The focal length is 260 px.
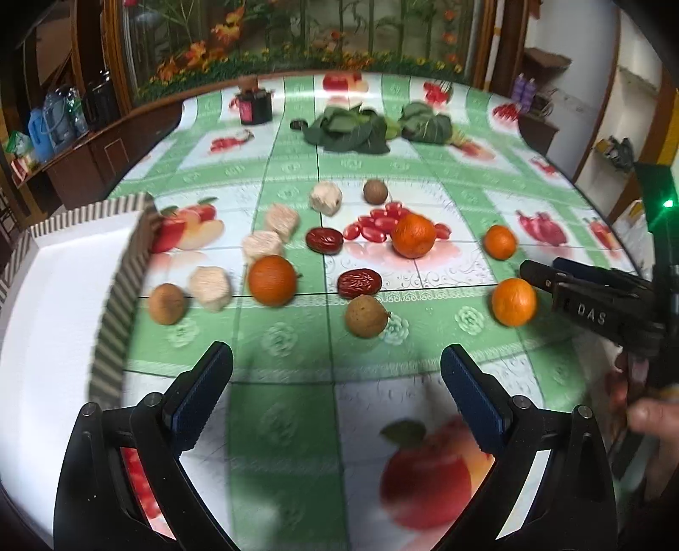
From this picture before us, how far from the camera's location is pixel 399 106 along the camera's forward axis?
0.44m

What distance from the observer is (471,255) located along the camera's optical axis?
201 mm

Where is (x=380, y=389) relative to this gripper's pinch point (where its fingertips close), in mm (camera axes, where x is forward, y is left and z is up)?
(3, -25, -27)

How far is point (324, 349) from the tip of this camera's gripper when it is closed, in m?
0.02

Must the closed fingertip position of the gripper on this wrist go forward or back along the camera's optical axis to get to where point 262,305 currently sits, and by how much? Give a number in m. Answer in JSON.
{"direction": "forward", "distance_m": 0.035}

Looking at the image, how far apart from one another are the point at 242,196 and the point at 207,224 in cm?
4.8

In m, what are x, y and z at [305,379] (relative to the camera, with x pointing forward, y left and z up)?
(0.136, 0.017, -0.057)

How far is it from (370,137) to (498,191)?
182 millimetres

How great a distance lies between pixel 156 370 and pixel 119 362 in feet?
0.10

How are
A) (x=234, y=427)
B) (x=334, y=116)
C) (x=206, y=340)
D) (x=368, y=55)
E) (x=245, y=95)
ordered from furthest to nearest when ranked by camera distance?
(x=368, y=55)
(x=245, y=95)
(x=334, y=116)
(x=206, y=340)
(x=234, y=427)

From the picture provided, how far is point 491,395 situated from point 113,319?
0.665 feet

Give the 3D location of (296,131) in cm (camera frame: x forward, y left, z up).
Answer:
(35.3, 6.1, 22.4)

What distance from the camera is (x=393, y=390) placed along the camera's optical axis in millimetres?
133

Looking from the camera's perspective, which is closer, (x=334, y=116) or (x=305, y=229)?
(x=305, y=229)

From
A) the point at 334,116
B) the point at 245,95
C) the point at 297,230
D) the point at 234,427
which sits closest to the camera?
the point at 234,427

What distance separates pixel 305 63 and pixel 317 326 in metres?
1.25

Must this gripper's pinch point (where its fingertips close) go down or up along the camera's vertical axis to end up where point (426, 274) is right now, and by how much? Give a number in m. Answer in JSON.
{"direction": "up", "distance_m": 0.037}

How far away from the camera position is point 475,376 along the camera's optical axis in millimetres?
82

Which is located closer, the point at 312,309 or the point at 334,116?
the point at 312,309

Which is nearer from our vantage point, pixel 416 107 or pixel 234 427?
pixel 234 427

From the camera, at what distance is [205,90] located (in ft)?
2.71

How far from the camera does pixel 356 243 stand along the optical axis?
0.20 meters

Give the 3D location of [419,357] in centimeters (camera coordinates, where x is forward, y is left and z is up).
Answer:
(14.6, -4.9, -4.8)

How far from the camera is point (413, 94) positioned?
430 mm

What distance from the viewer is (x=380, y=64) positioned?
0.92 metres

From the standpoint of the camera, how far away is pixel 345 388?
134 mm

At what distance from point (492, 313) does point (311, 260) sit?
14.1cm
